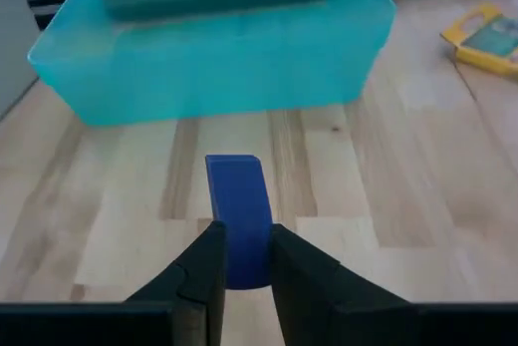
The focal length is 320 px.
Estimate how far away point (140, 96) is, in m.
0.257
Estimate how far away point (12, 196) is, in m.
0.243
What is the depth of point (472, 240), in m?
0.170
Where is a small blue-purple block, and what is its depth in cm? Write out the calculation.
Position in the image: (235, 200)
Opposite edges: (233, 155), (252, 288)
Size in pixels = √((252 − 233)² + (288 − 155)²) = 134 px
Real size ≈ 4.9 cm
Depth = focal length × real size ÷ size in pixels = 320 × 4.9 ÷ 134 = 11.7 cm
